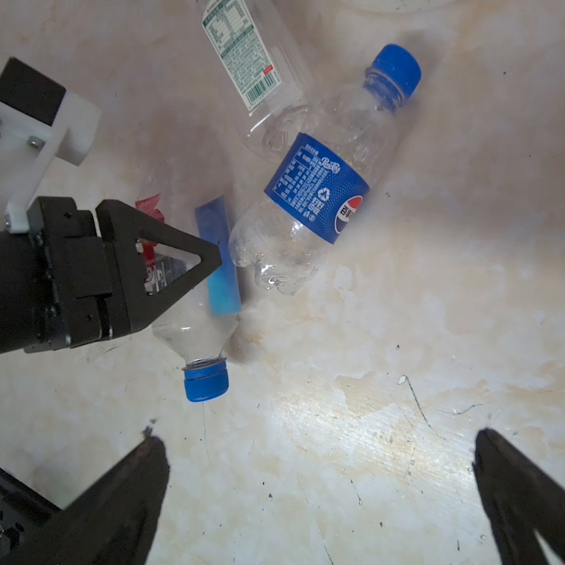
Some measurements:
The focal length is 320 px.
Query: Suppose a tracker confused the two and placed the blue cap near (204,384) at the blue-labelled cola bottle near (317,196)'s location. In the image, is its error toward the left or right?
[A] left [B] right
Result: B
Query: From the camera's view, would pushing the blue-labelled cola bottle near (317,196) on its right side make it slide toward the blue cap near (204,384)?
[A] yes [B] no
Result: A
